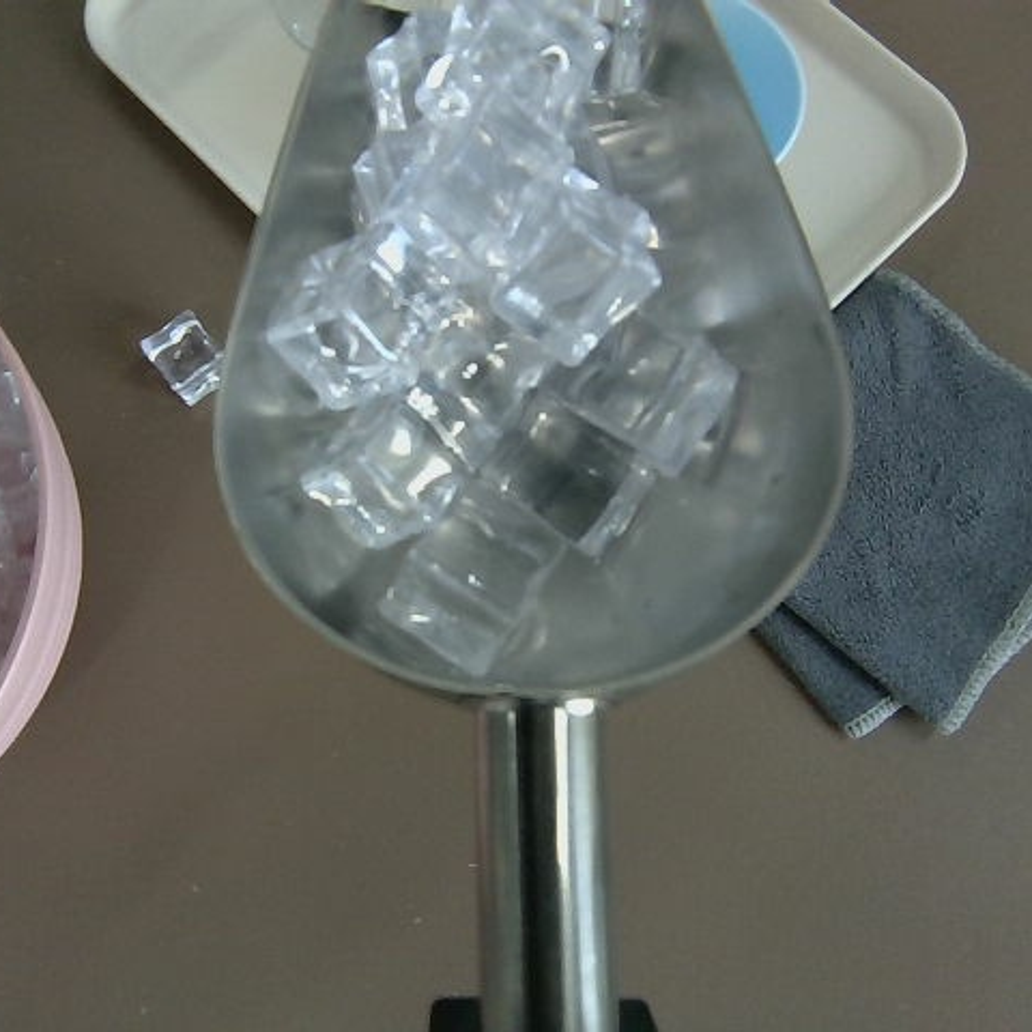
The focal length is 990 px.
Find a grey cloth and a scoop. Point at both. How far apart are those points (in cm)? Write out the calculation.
Grey cloth: pixel (970, 519), depth ≈ 34.8 cm
Scoop: pixel (538, 428), depth ≈ 17.1 cm
Offset across the image ≈ 16.7 cm
Depth offset = 34.8 − 17.1 = 17.7 cm
Distance = √(offset across the image² + depth offset²) = √(16.7² + 17.7²) = 24.3 cm
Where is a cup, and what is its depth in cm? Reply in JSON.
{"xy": [755, 65], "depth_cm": 35.8}
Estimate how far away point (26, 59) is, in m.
0.415
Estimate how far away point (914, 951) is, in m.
0.320
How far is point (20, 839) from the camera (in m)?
0.340
